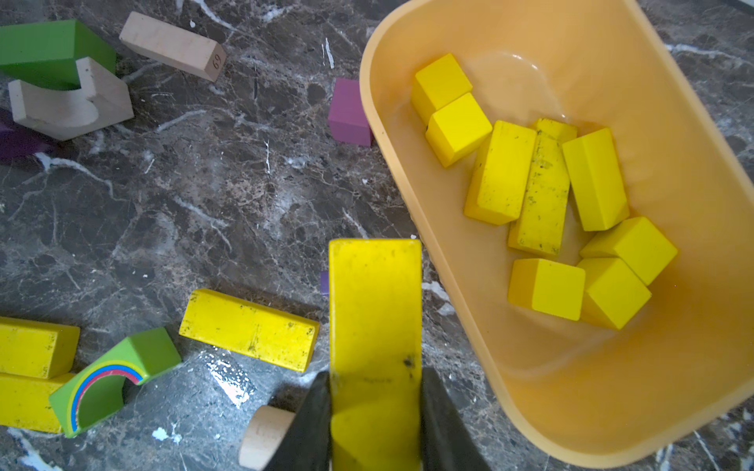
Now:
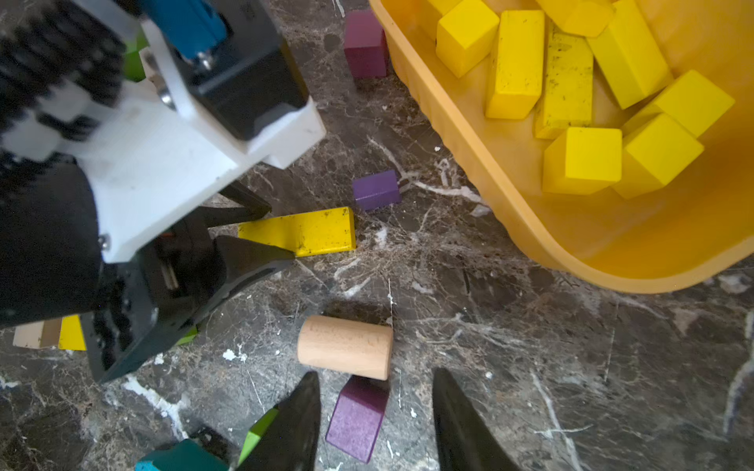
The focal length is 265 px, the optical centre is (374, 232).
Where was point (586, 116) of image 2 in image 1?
[557, 240]
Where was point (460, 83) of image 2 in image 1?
[444, 173]
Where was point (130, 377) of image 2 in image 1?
[30, 450]
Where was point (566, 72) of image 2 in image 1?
[545, 191]
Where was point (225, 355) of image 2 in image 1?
[155, 433]
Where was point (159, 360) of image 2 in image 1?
[72, 435]
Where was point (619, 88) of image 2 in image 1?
[586, 217]
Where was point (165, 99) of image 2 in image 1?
moved
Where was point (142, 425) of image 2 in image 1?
out of view
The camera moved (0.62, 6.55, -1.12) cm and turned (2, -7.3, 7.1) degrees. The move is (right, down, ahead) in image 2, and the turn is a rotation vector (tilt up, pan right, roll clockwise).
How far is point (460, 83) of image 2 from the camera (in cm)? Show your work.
Match in image 1: (444, 173)
Lens distortion: small, but non-square pixels can throw off triangulation
Depth by eye ≈ 20.6 cm
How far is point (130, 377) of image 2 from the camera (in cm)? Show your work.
Match in image 1: (30, 450)
Lens distortion: small, but non-square pixels can throw off triangulation
Depth by eye ≈ 21.9 cm
